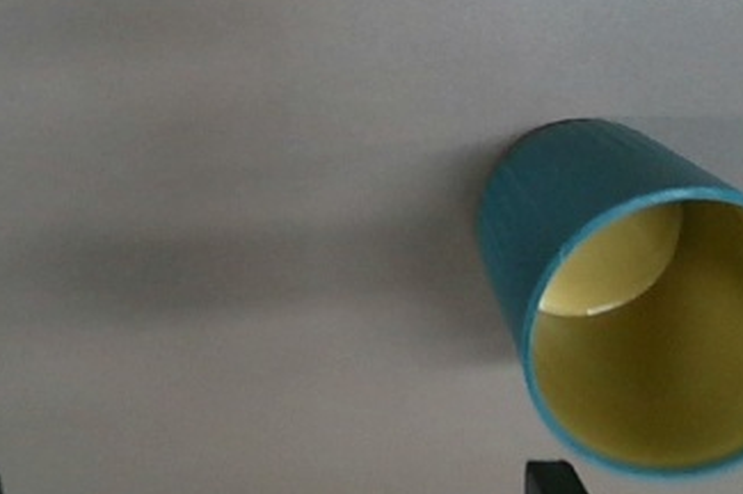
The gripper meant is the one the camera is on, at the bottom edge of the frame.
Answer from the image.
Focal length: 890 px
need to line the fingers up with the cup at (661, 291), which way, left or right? right
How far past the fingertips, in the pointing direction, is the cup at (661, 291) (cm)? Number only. 14.9
